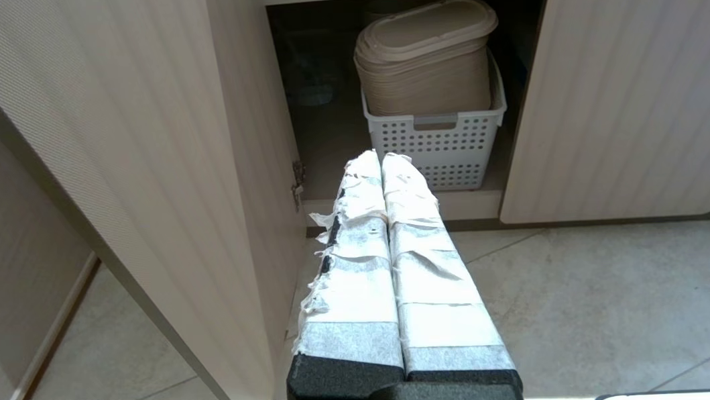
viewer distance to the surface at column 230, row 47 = 51.0 cm
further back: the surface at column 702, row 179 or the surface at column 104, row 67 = the surface at column 702, row 179
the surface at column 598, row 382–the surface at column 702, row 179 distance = 41.2 cm
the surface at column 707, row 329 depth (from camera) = 74.3 cm
